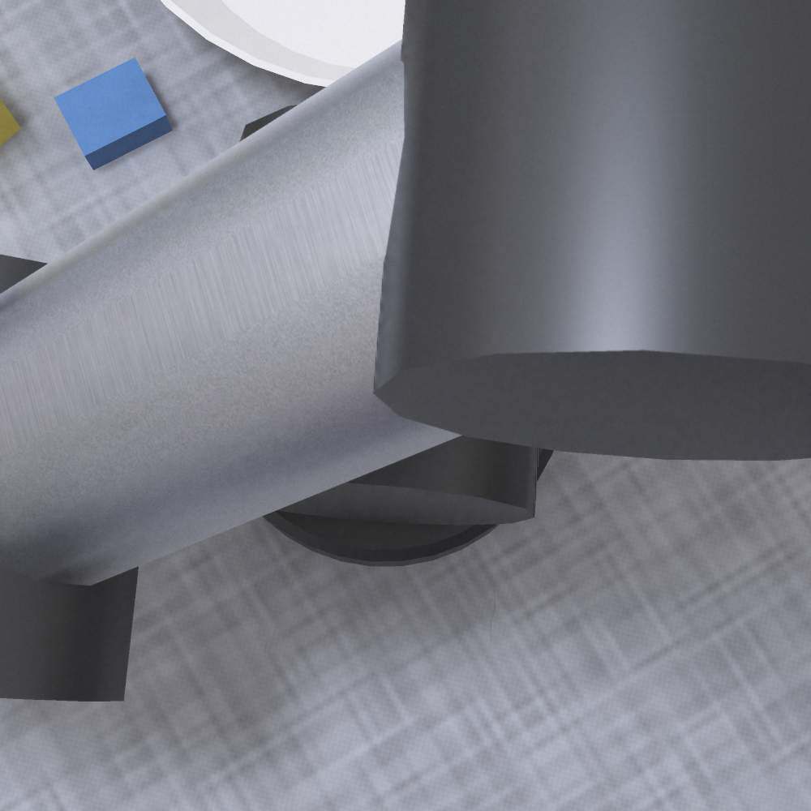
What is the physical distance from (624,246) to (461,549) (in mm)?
344

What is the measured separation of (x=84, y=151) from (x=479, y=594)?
23.5 centimetres

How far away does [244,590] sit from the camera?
0.553 metres

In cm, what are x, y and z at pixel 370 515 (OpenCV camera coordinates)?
(-1.2, 3.7, 48.0)

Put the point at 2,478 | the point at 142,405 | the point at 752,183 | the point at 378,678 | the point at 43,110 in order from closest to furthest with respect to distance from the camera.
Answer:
the point at 752,183 < the point at 142,405 < the point at 2,478 < the point at 378,678 < the point at 43,110

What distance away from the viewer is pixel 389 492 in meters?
0.412

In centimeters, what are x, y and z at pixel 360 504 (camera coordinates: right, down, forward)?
(-1.4, 3.1, 45.0)

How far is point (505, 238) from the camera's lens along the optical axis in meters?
0.225

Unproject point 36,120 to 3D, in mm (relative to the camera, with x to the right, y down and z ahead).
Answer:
(-152, -118, 587)

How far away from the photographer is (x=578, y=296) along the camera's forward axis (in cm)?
21.8

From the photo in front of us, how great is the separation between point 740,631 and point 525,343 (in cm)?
36.2

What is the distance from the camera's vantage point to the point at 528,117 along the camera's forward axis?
22.8 cm

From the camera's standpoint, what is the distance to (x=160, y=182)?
58.2 cm

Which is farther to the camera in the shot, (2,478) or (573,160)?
(2,478)

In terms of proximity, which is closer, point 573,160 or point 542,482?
point 573,160

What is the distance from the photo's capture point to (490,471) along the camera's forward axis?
411mm

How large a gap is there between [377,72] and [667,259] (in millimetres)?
90

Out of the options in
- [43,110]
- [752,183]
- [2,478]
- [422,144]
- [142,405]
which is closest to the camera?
[752,183]

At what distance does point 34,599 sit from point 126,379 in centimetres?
8.6

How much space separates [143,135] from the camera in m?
0.577

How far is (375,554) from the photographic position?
1.713 feet

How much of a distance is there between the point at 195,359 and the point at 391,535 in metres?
0.235
